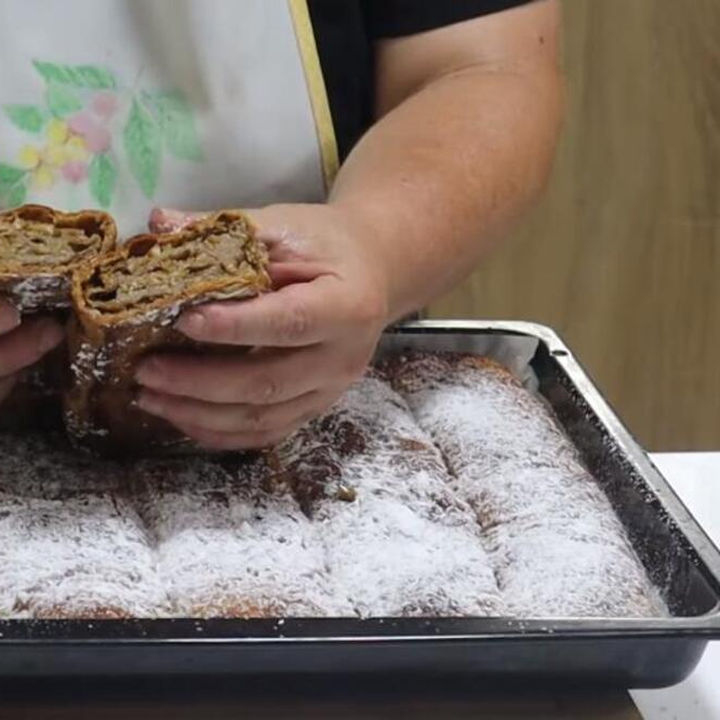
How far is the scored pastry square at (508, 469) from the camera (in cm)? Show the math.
Edge pixels: (385, 362), (663, 614)
True size ≈ 17.1 cm
Size in pixels = √((663 - 385)² + (614 - 362)²) = 375 px
Focal length ≈ 2760 px
Distance from the camera = focal length · true size / size in pixels = 2760 · 17.1 / 375 = 125.9 cm
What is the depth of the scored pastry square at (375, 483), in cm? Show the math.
Edge pixels: (367, 377), (451, 615)
True size ≈ 11.3 cm
Size in pixels = √((451 - 367)² + (615 - 377)²) = 252 px
Distance from the camera = focal length · true size / size in pixels = 2760 · 11.3 / 252 = 123.8 cm
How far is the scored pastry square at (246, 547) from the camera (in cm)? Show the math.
Edge pixels: (133, 467), (332, 613)
True size ≈ 10.8 cm
Size in pixels = √((332 - 133)² + (613 - 467)²) = 247 px
Distance from the camera = focal length · true size / size in pixels = 2760 · 10.8 / 247 = 120.7 cm
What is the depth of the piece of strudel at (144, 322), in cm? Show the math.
Edge pixels: (182, 225), (181, 452)
True size ≈ 9.6 cm
Size in pixels = √((182 - 181)² + (452 - 225)²) = 227 px
Distance from the camera = focal length · true size / size in pixels = 2760 · 9.6 / 227 = 116.7 cm
